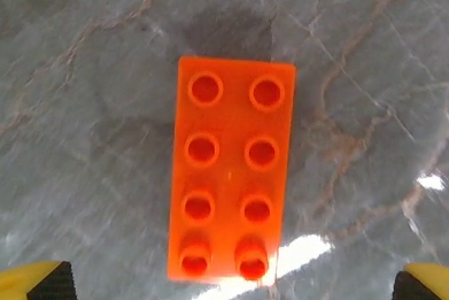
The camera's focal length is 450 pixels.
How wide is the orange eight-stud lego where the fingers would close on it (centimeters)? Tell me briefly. The orange eight-stud lego measures 3.1 centimetres across.
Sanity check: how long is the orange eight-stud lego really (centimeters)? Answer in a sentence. The physical length of the orange eight-stud lego comes to roughly 6.1 centimetres.
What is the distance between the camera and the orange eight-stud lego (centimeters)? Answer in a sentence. The picture puts the orange eight-stud lego at a depth of 12.3 centimetres.
